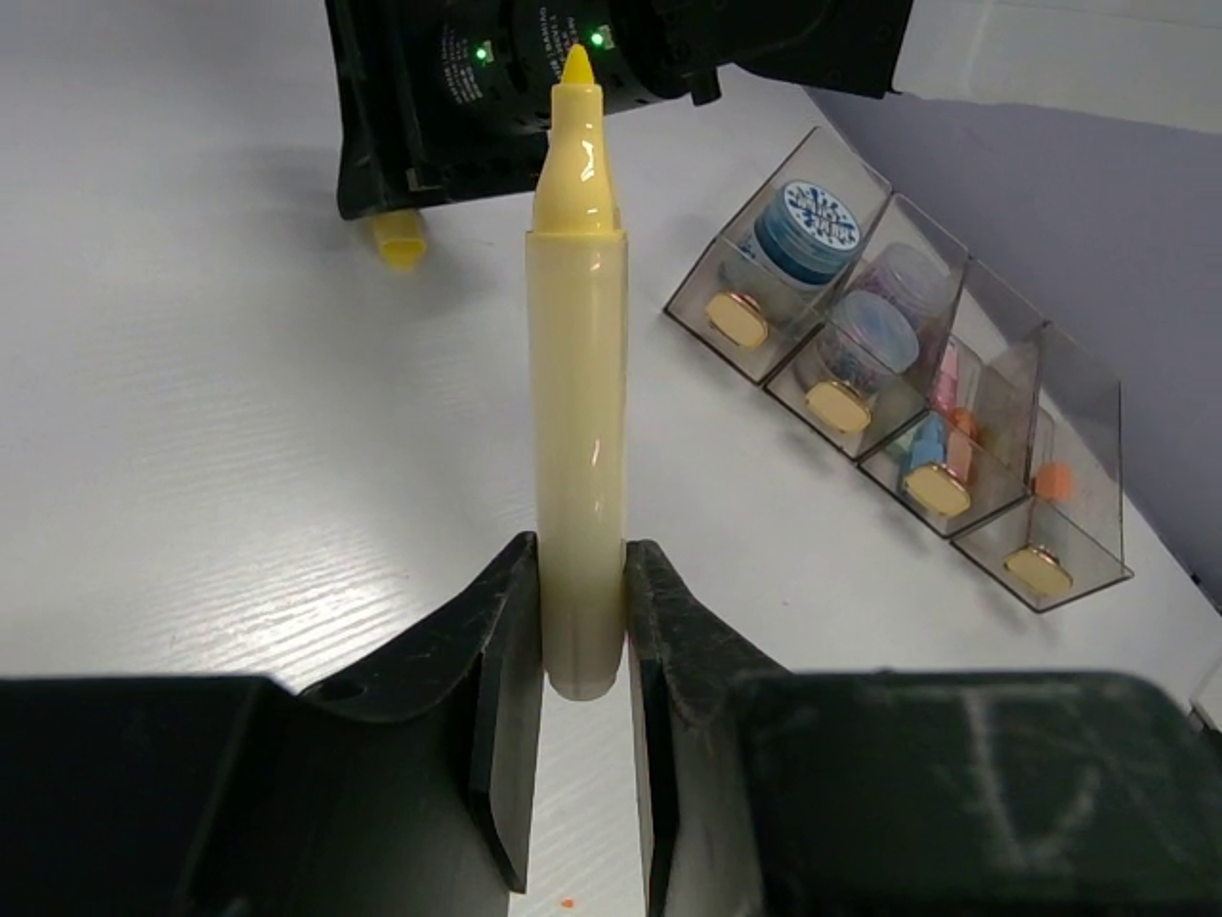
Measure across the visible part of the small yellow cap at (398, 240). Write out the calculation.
True size ≈ 2.3 cm
Edge pixels: (378, 246), (422, 235)
Size in the image = √((422 - 378)² + (246 - 235)²) = 45 px
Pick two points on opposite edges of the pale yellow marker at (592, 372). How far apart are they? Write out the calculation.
True size ≈ 1.3 cm
Edge pixels: (533, 372), (625, 372)
Size in the image = 625 - 533 = 92 px
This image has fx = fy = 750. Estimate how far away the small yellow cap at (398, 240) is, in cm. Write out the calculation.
Depth = focal length · true size / size in the image = 750 · 2.3 / 45 = 38.3 cm
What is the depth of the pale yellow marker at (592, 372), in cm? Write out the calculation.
Depth = focal length · true size / size in the image = 750 · 1.3 / 92 = 10.6 cm
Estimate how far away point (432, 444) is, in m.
0.34
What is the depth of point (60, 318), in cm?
29.2
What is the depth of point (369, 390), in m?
0.34
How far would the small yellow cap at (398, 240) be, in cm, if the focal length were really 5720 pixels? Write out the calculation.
Depth = focal length · true size / size in the image = 5720 · 2.3 / 45 = 292.4 cm
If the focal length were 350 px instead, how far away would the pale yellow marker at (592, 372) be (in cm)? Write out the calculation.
Depth = focal length · true size / size in the image = 350 · 1.3 / 92 = 4.9 cm
